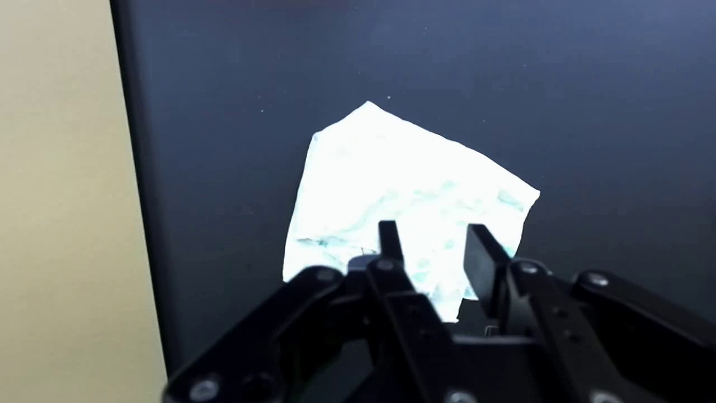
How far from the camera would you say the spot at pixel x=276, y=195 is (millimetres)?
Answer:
388 mm
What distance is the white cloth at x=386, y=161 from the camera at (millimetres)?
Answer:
391 mm
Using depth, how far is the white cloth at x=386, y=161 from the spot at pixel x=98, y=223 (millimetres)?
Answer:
265 mm
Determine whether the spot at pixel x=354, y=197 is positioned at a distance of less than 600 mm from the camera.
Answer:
Yep
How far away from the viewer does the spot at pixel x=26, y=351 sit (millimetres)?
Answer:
369 mm
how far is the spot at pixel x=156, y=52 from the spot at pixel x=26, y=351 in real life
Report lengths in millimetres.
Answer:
291 mm
